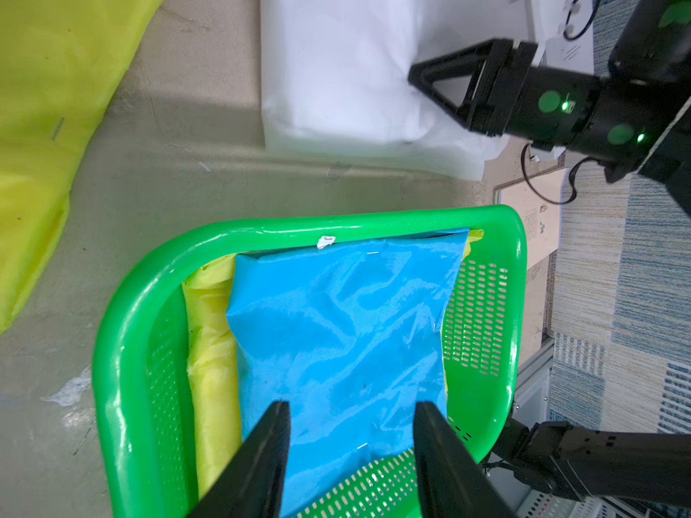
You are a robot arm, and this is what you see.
Seen from the camera, which is farther off, the blue folded raincoat at pixel [340, 322] or point [371, 481]?
point [371, 481]
Between point [405, 449] and point [471, 359], how much farther out is the latter in inches? Leave out the unit.
2.1
I need to know if point [234, 407] is closer than 10 in to the camera.
yes
